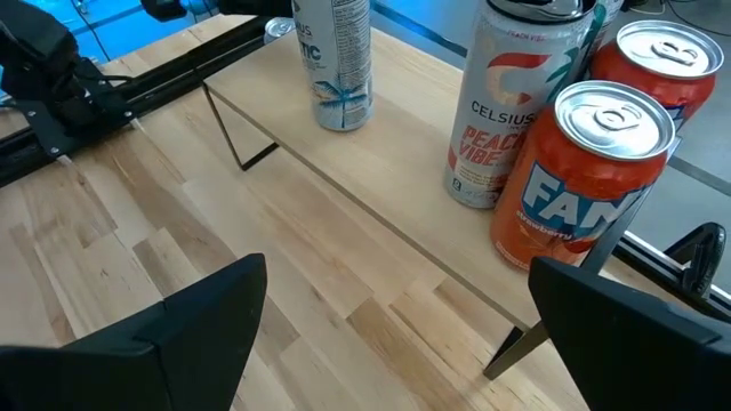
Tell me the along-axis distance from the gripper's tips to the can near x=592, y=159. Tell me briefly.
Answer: Estimated 7.1cm.
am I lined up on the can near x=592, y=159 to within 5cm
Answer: no
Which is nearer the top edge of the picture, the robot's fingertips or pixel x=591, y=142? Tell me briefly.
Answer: Pixel x=591, y=142 is nearer the top of the picture than the robot's fingertips.
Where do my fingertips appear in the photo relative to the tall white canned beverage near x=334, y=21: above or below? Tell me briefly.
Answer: The fingertips appear below the tall white canned beverage near x=334, y=21 in the photo.
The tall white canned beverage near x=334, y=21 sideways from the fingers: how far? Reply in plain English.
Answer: Roughly 3.9cm to the left for the tall white canned beverage near x=334, y=21.
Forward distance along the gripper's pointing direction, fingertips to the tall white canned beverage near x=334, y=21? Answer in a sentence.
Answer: It's 19.5cm.
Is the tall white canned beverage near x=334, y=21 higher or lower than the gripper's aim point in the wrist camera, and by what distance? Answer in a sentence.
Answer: It's 8.6cm up.
